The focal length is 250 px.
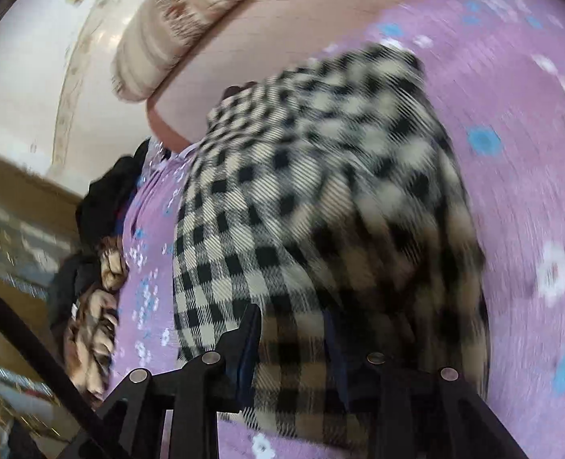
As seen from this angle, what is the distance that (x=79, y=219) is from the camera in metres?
0.705

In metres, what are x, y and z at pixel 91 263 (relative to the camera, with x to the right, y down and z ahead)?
(-0.556, 0.086, 0.556)

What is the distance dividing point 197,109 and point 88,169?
960 mm

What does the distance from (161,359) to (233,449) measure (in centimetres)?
16.3

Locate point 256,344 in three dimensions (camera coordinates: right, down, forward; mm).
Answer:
(-10, 43, 86)

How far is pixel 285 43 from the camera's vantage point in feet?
1.142

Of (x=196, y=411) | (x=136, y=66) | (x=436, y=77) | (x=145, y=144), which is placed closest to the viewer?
(x=196, y=411)

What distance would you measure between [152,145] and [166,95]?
0.899 feet

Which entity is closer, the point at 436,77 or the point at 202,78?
the point at 436,77

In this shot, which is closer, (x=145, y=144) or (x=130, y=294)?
(x=130, y=294)

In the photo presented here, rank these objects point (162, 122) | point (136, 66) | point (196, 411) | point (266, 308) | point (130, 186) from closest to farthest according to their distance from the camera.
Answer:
point (196, 411) → point (266, 308) → point (136, 66) → point (162, 122) → point (130, 186)

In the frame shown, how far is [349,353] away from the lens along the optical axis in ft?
0.233

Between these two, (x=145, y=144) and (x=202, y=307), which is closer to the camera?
(x=202, y=307)

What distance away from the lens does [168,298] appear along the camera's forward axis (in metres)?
0.291

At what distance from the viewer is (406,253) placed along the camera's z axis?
89 millimetres

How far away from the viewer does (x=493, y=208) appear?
86 mm

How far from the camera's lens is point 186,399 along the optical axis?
0.168ft

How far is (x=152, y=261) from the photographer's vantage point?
1.310 feet

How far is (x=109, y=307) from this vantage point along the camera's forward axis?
0.474 m

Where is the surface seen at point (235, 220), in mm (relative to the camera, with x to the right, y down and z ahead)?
(-25, -5, 132)

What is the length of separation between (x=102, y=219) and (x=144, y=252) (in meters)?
0.410

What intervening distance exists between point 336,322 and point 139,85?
59.2cm

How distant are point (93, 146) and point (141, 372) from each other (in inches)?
48.10
